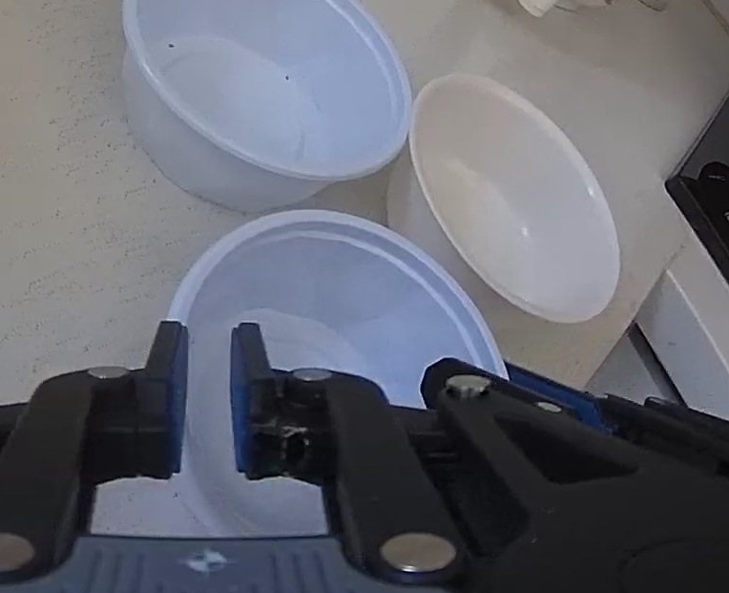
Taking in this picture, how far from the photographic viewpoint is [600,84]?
1.635ft

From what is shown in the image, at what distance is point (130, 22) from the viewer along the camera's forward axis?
21.8cm

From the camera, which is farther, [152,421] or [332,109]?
[332,109]

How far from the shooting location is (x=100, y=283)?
223 millimetres

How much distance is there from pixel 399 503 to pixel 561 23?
515mm

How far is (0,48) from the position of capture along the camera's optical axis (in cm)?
23.6

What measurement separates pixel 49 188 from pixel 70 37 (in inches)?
2.96

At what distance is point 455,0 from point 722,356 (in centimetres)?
29.4

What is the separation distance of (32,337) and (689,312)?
0.391 meters

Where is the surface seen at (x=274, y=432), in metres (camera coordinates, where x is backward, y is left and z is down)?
(-0.107, 0.013, 0.021)

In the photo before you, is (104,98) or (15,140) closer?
(15,140)

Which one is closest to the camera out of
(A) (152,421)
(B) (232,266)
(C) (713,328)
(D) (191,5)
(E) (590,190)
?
(A) (152,421)

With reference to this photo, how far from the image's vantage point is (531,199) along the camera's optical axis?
1.121 ft

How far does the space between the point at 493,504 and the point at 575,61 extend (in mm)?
472

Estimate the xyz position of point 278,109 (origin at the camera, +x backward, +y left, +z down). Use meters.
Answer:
(-0.303, 0.037, -0.081)

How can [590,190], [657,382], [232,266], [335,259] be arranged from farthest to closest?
[657,382] → [590,190] → [335,259] → [232,266]

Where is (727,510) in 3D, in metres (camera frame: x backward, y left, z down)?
(-0.072, -0.042, 0.025)

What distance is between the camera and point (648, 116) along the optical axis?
524 mm

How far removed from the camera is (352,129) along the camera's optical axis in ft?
0.945

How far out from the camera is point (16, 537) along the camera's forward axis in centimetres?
6.1

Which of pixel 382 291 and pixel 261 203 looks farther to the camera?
pixel 261 203

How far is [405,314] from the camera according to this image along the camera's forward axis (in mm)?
234
